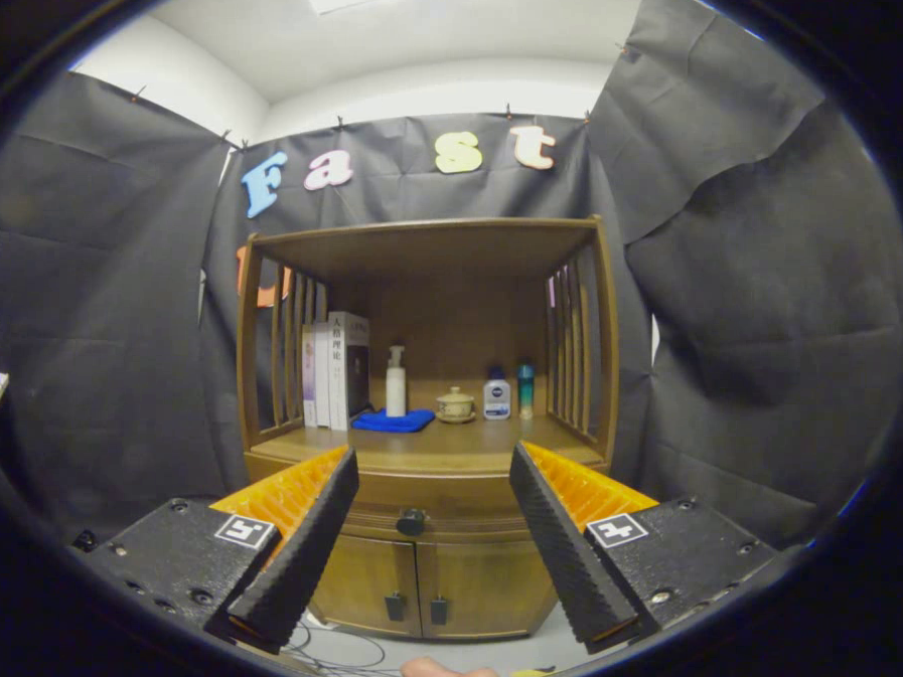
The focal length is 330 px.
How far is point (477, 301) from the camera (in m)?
0.77
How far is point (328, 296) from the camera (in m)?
0.79
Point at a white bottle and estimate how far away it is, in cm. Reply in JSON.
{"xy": [396, 377], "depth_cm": 72.1}
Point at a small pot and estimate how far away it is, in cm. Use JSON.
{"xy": [454, 412], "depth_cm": 66.7}
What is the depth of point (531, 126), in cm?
122.7
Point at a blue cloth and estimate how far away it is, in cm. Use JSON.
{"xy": [373, 422], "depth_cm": 62.0}
